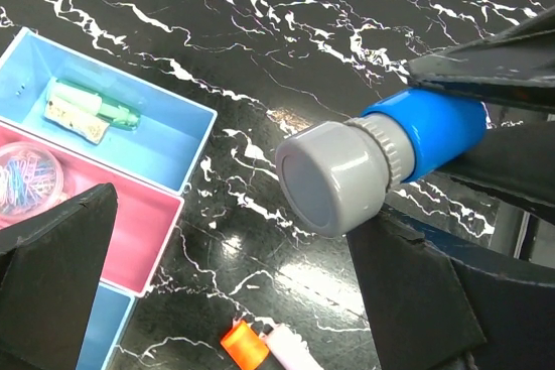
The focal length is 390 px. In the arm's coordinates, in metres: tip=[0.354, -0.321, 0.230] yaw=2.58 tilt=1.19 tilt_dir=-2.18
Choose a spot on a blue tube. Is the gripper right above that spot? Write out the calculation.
Blue tube: pixel (444, 125)
Spot straight below the gripper: (199, 244)
Offset right in the picture ≈ 0.059 m
Offset up in the picture ≈ 0.015 m
Picture right, in the arm's axes = (cos(yaw), sin(yaw)) = (cos(2.58), sin(2.58)) = (-0.846, 0.533)
Picture up, in the arm's axes = (-sin(yaw), cos(yaw)) = (-0.533, -0.846)
Move = offset right × picture right + offset up × picture up = 0.059 × (-0.846, 0.533) + 0.015 × (-0.533, -0.846) = (-0.058, 0.019) m
New position = tip + move = (0.354, -0.321) + (-0.058, 0.019) = (0.296, -0.302) m
Distance to move = √((-0.058)² + 0.019²) = 0.061 m
Lined up (within 0.02 m)? 0.061 ≥ 0.02, so no
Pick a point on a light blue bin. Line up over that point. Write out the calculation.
Light blue bin: pixel (159, 152)
Spot straight below the gripper: (199, 244)
Offset right in the picture ≈ -0.041 m
Offset up in the picture ≈ 0.082 m
Picture right, in the arm's axes = (cos(yaw), sin(yaw)) = (cos(2.58), sin(2.58)) = (-0.846, 0.533)
Picture up, in the arm's axes = (-sin(yaw), cos(yaw)) = (-0.533, -0.846)
Move = offset right × picture right + offset up × picture up = -0.041 × (-0.846, 0.533) + 0.082 × (-0.533, -0.846) = (-0.009, -0.091) m
New position = tip + move = (0.354, -0.321) + (-0.009, -0.091) = (0.345, -0.412) m
Distance to move = √((-0.009)² + (-0.091)²) = 0.091 m
Lined up before moving (within 0.02 m)? 0.091 ≥ 0.02, so no
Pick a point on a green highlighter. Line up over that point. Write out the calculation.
Green highlighter: pixel (115, 112)
Spot straight below the gripper: (199, 244)
Offset right in the picture ≈ -0.082 m
Offset up in the picture ≈ 0.114 m
Picture right, in the arm's axes = (cos(yaw), sin(yaw)) = (cos(2.58), sin(2.58)) = (-0.846, 0.533)
Picture up, in the arm's axes = (-sin(yaw), cos(yaw)) = (-0.533, -0.846)
Move = offset right × picture right + offset up × picture up = -0.082 × (-0.846, 0.533) + 0.114 × (-0.533, -0.846) = (0.009, -0.140) m
New position = tip + move = (0.354, -0.321) + (0.009, -0.140) = (0.363, -0.461) m
Distance to move = √(0.009² + (-0.140)²) = 0.140 m
Lined up before moving (within 0.02 m)? 0.140 ≥ 0.02, so no
